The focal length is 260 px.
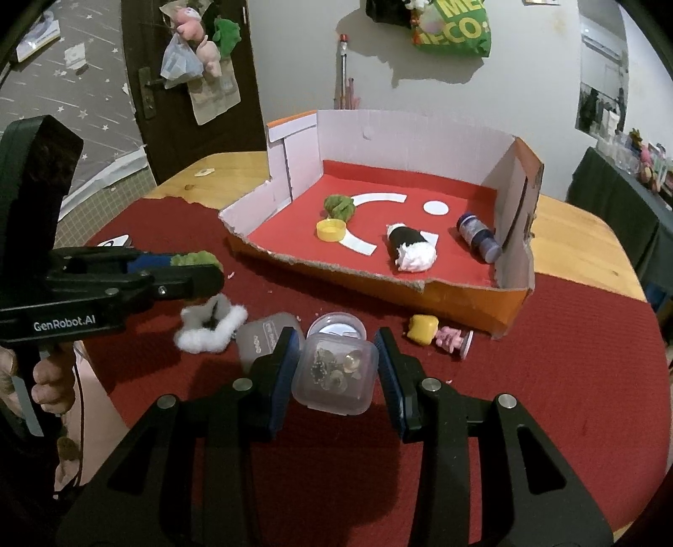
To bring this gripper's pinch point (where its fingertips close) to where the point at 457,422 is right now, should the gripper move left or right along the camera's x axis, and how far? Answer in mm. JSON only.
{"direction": "right", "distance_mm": 34}

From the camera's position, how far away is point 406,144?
308 mm

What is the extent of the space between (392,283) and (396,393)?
0.280 ft

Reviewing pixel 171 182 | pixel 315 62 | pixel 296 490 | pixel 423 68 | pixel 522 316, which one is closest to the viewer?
pixel 296 490

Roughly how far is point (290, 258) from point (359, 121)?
0.786ft

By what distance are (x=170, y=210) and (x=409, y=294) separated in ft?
1.36

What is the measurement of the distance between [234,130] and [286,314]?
1.50 m

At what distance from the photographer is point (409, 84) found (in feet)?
3.14

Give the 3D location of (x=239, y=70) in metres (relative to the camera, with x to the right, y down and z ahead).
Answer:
(-0.553, -1.161, 1.115)

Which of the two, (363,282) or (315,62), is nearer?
(363,282)

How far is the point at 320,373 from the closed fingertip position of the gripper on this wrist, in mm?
28

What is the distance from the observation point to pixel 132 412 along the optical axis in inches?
5.49

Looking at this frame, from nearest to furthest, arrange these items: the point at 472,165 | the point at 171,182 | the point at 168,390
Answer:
the point at 168,390 → the point at 472,165 → the point at 171,182

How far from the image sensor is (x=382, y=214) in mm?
303

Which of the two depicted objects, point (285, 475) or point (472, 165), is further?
point (472, 165)

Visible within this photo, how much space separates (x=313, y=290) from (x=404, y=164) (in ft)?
0.73

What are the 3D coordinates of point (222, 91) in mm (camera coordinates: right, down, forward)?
(-605, -958, 1070)

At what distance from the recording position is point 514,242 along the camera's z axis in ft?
0.67

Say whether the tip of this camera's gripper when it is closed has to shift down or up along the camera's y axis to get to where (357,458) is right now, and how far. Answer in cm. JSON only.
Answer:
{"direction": "down", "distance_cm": 7.5}

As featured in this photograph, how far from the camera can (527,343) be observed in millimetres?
161

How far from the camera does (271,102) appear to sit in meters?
1.35

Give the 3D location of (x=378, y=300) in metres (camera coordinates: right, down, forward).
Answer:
(0.036, 0.026, 0.211)

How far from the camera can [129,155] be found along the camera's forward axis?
2.452ft

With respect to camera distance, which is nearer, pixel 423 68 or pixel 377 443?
pixel 377 443

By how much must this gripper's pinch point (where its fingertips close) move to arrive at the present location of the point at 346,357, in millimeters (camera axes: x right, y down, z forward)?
(4, 1, -23)

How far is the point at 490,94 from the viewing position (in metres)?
0.80

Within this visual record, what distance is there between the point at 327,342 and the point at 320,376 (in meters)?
0.02
